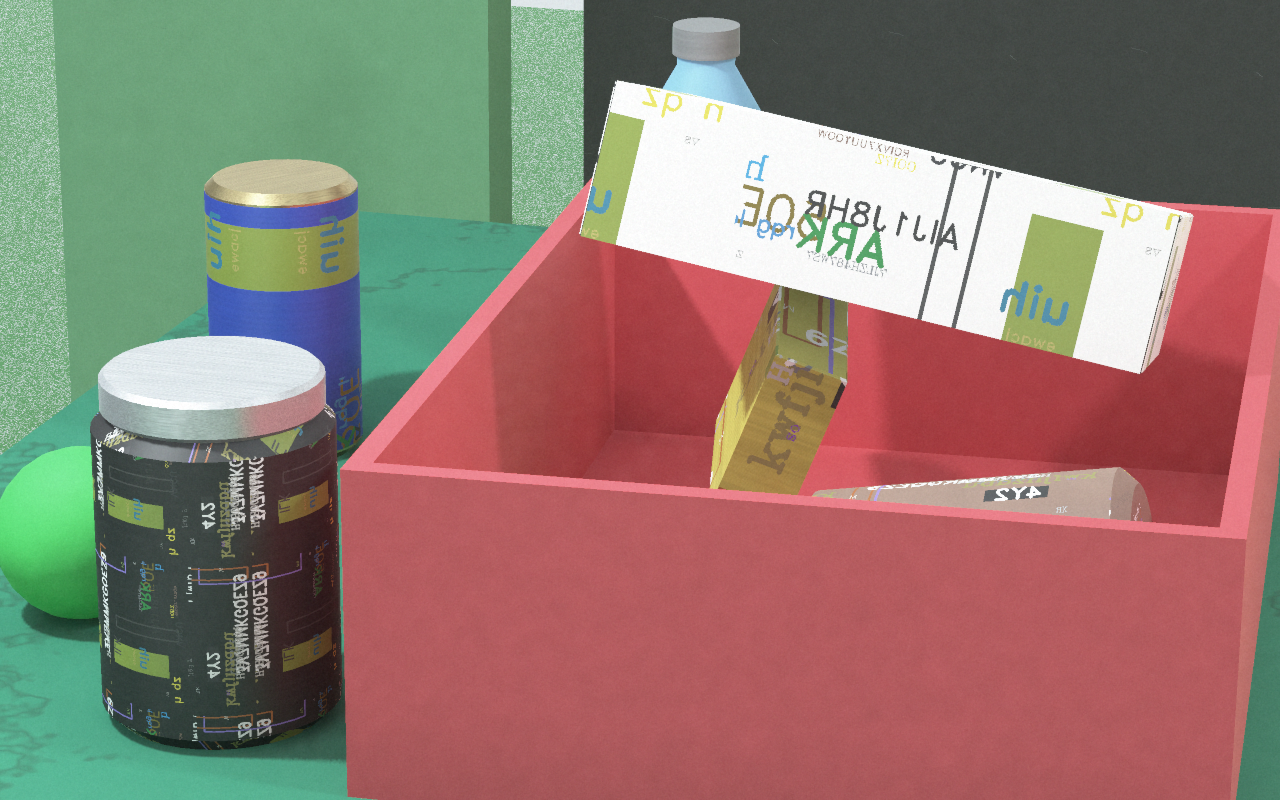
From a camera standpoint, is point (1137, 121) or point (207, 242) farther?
point (1137, 121)

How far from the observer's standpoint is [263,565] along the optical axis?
4.150 feet

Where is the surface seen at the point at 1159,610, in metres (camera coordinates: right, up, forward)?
(0.167, -0.068, 1.169)

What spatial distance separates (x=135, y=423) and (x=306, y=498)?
6.5cm

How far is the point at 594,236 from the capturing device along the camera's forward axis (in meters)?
1.336

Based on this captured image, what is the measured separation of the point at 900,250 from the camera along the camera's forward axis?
131.6 cm

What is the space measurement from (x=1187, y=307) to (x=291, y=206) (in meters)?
0.382

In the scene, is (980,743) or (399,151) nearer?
(980,743)

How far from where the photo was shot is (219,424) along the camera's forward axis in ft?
4.092

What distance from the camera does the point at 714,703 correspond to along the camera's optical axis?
121.1 centimetres

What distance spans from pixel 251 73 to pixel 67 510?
2.154 metres

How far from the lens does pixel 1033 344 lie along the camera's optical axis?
131.0 cm

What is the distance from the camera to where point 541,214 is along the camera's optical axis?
16.196ft

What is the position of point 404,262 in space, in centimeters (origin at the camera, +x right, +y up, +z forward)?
(-12.1, 7.1, 187.0)

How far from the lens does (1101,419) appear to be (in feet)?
5.128

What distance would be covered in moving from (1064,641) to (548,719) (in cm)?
17.8

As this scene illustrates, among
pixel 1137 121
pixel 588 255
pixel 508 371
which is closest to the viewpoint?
pixel 508 371

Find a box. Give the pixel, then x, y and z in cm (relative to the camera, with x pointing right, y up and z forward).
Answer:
(886,226), at (9.0, 6.3, 131.7)
